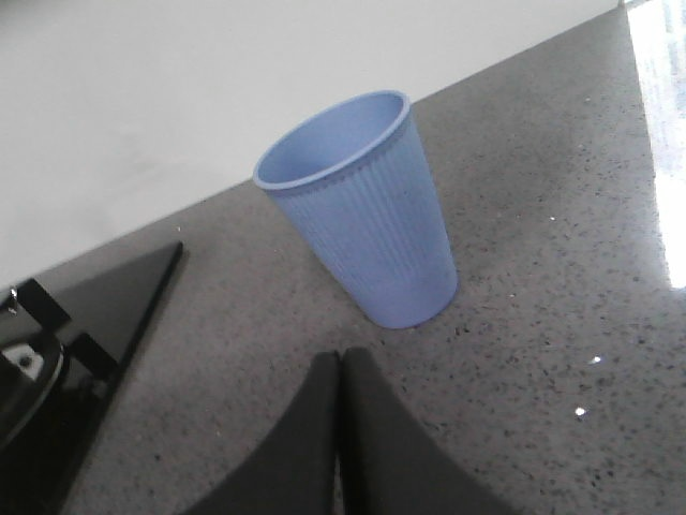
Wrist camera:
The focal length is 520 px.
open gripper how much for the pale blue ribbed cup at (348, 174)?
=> 2.7in or so.
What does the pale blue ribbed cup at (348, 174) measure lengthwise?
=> I'd put the pale blue ribbed cup at (348, 174) at 4.7in.
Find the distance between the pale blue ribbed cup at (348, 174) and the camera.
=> The depth is 8.5in.
